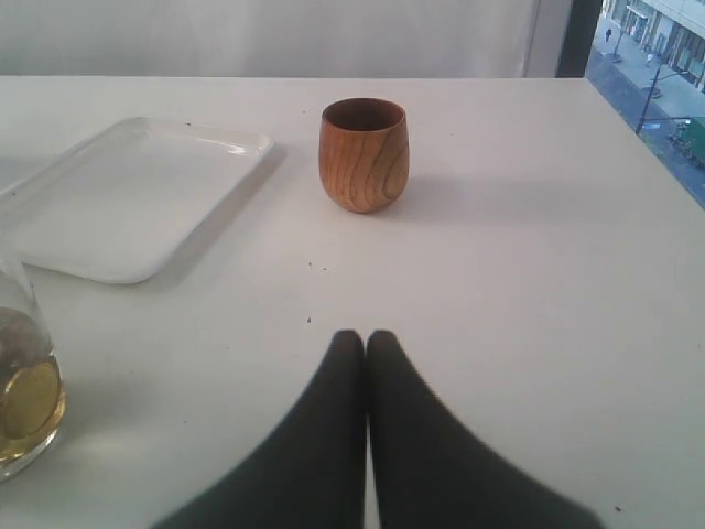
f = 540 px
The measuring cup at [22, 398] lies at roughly 0.254 meters from the camera.
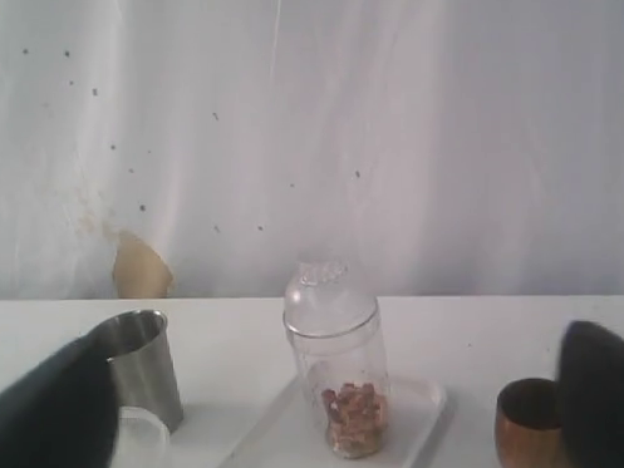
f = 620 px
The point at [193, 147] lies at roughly 0.859 meters from the camera.
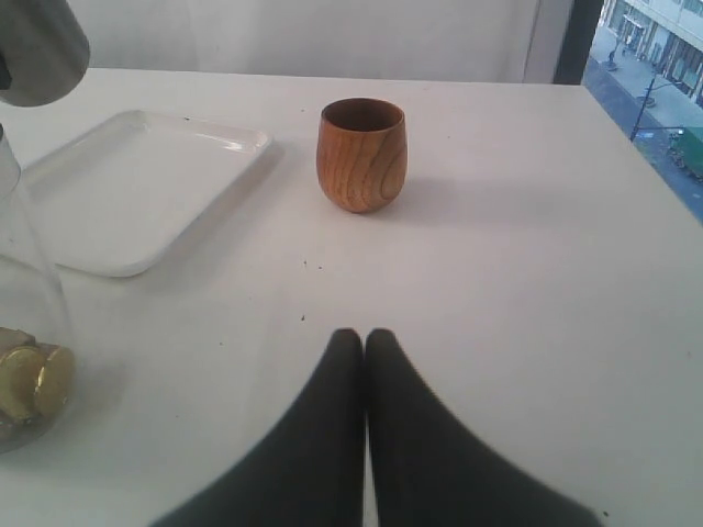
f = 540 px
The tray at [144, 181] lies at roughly 0.494 meters from the camera.
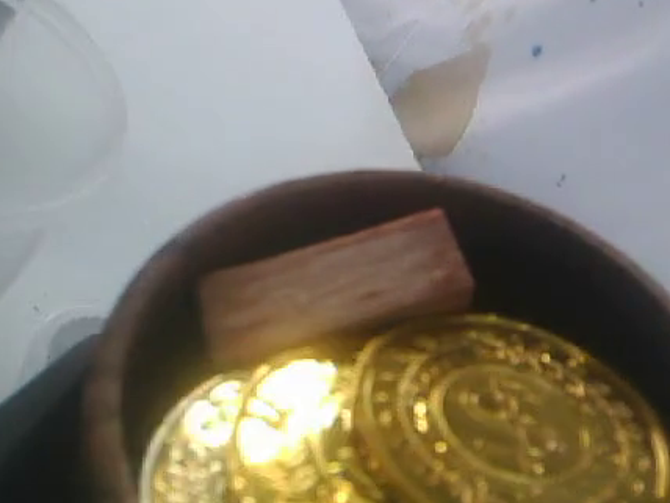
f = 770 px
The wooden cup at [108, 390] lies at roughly 0.089 meters from the camera.
